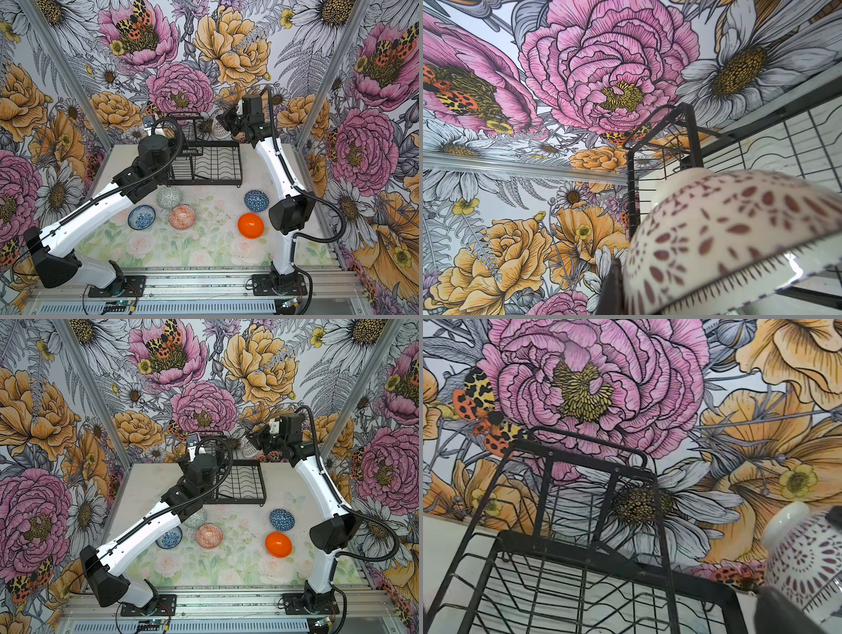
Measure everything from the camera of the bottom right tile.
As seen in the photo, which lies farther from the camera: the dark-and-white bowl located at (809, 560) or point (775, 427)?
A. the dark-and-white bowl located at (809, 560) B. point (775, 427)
B
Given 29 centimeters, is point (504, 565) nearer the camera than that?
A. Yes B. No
B
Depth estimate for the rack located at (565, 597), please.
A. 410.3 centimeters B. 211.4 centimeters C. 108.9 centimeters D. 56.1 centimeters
D
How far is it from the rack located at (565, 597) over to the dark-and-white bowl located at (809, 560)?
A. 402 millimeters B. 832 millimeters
A
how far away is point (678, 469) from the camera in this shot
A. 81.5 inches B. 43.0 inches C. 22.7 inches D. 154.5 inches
C
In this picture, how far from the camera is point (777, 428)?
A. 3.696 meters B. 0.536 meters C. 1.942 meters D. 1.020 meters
B
